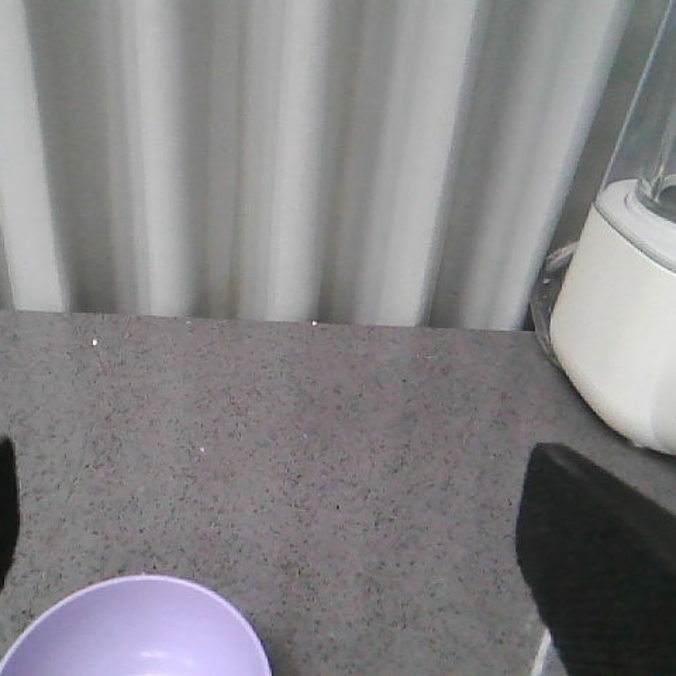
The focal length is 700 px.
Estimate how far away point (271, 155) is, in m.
0.649
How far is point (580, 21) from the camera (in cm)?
58.9
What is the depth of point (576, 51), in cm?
59.9
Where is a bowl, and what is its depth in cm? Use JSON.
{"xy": [130, 626], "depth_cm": 38.7}
